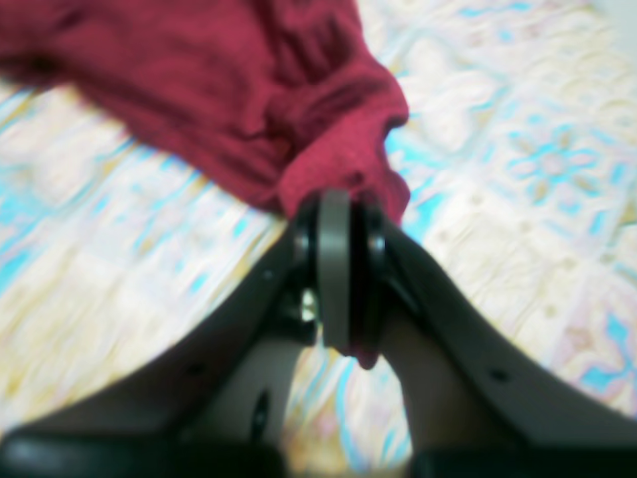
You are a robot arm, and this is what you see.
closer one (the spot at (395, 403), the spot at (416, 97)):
The spot at (395, 403).
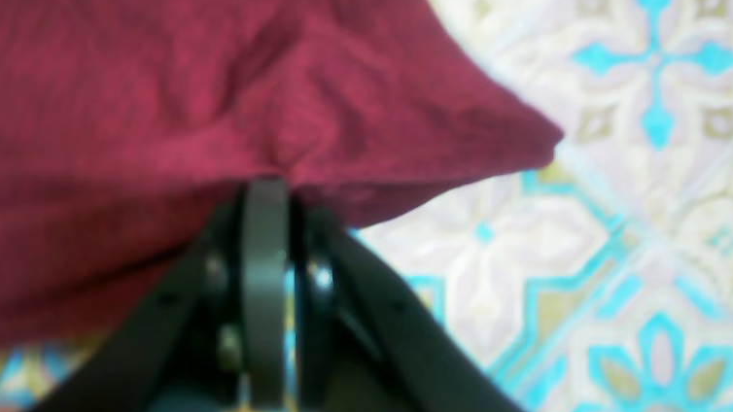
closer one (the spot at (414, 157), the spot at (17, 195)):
The spot at (17, 195).
